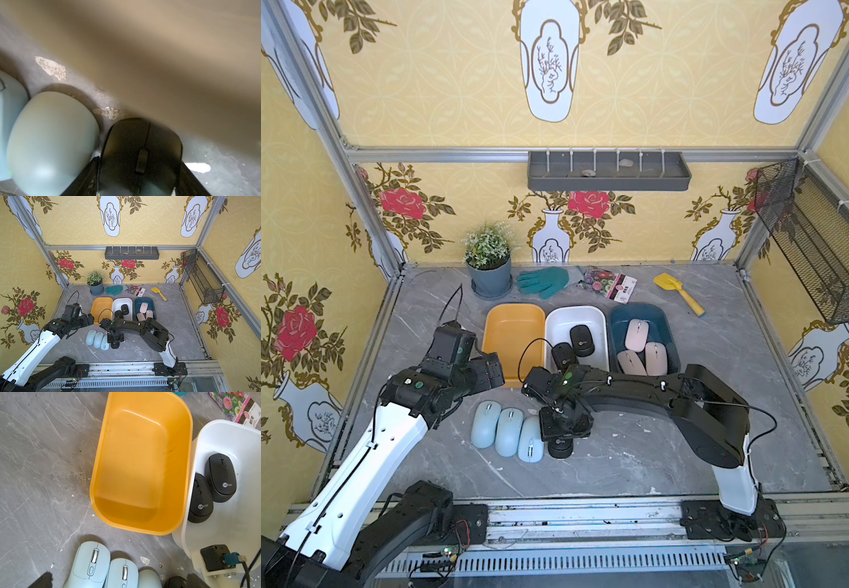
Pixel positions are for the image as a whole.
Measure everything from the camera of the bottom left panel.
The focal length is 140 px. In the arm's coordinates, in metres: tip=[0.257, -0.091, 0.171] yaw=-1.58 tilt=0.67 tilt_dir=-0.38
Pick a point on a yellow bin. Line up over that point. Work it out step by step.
Yellow bin: at (104, 468)
Where the gripper would land: (93, 548)
Gap right in the picture ~ 0.020 m
Gap up in the picture ~ 0.137 m
Picture right, in the arm's axes = (cos(yaw), sin(yaw)) = (cos(-1.58), sin(-1.58)) = (-0.009, -1.000)
Picture up, in the arm's axes = (-sin(yaw), cos(yaw)) = (1.000, -0.009)
Move = gap right * picture right + gap up * picture up = 0.020 * (-0.009, -1.000) + 0.137 * (1.000, -0.009) = (0.137, -0.021) m
New position = tip + move = (0.257, -0.091) + (0.137, -0.021) = (0.394, -0.112) m
Length of the move = sqrt(0.137**2 + (-0.021)**2) = 0.139 m
Lined up before the move (within 0.02 m)? 0.139 >= 0.02, so no
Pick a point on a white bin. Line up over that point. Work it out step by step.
White bin: at (252, 446)
Where the gripper would land: (93, 548)
Gap right in the picture ~ 0.330 m
Gap up in the picture ~ 0.189 m
Picture right, in the arm's axes = (cos(yaw), sin(yaw)) = (cos(-1.58), sin(-1.58)) = (-0.009, -1.000)
Picture up, in the arm's axes = (-sin(yaw), cos(yaw)) = (1.000, -0.009)
Move = gap right * picture right + gap up * picture up = 0.330 * (-0.009, -1.000) + 0.189 * (1.000, -0.009) = (0.186, -0.332) m
New position = tip + move = (0.257, -0.091) + (0.186, -0.332) = (0.443, -0.423) m
Length of the move = sqrt(0.186**2 + (-0.332)**2) = 0.381 m
Lined up before the move (within 0.02 m)? 0.381 >= 0.02, so no
